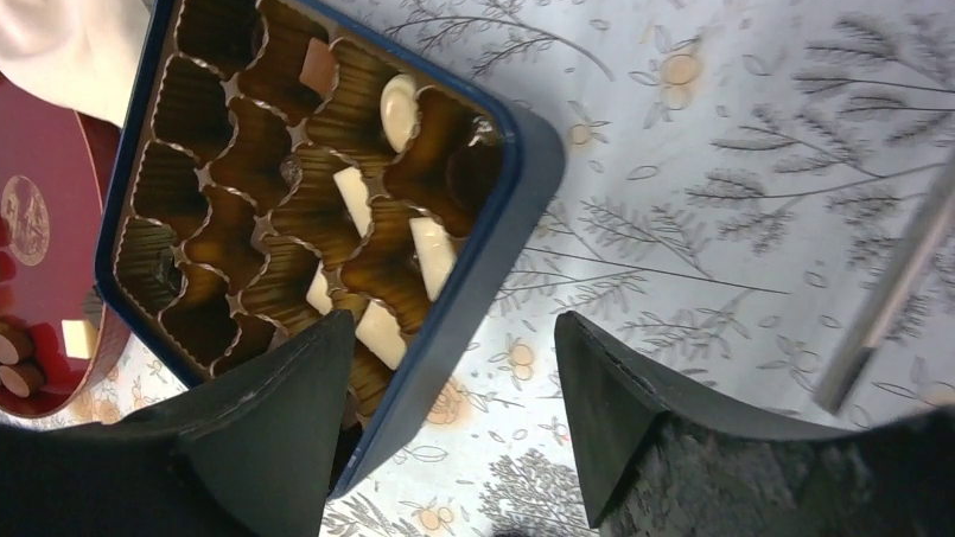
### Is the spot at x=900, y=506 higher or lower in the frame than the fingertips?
Lower

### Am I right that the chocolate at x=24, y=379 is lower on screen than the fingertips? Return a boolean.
True

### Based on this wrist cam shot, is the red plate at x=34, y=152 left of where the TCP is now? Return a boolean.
True

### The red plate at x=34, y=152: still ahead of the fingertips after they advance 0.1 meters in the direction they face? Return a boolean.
True

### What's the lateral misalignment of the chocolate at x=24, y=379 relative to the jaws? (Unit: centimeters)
33.9 centimeters left

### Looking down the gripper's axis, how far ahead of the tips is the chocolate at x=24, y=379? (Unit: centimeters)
10.0 centimeters

